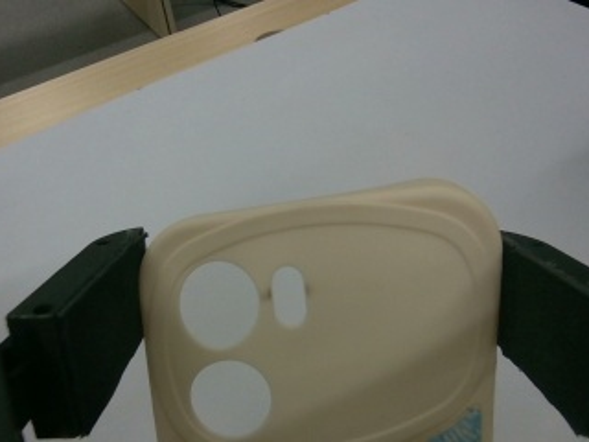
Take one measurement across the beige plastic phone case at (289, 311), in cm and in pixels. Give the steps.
True span ≈ 7.4 cm
Endpoints: (142, 311), (496, 311)
Span in pixels = 496 - 142 = 354 px
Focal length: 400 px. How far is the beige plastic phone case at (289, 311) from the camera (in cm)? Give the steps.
Depth = focal length · true span / span in pixels = 400 · 7.4 / 354 = 8.4 cm
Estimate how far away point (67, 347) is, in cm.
6.2
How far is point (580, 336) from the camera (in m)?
0.065
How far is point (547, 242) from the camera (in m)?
0.239
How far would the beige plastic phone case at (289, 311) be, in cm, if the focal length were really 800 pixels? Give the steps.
Depth = focal length · true span / span in pixels = 800 · 7.4 / 354 = 16.7 cm
